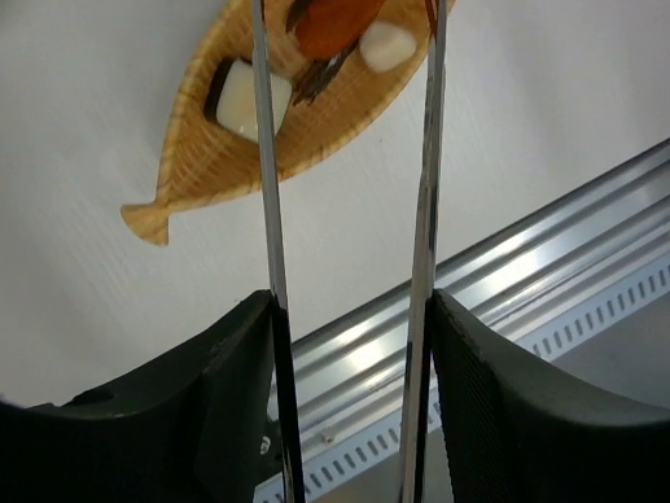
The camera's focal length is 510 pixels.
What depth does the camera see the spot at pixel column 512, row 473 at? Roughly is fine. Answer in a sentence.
I'd say 7 cm.
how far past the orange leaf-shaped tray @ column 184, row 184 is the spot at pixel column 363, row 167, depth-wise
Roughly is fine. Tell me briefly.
About 6 cm further away.
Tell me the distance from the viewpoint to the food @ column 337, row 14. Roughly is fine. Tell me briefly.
Estimated at 29 cm.
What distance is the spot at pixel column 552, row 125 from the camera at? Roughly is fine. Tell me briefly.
Depth: 38 cm.
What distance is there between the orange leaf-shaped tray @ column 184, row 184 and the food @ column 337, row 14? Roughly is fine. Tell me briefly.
Looks like 13 cm.
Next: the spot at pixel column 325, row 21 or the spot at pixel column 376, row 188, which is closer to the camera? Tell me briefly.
the spot at pixel column 325, row 21
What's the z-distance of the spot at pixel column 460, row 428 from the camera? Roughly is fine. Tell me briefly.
11 cm, roughly.
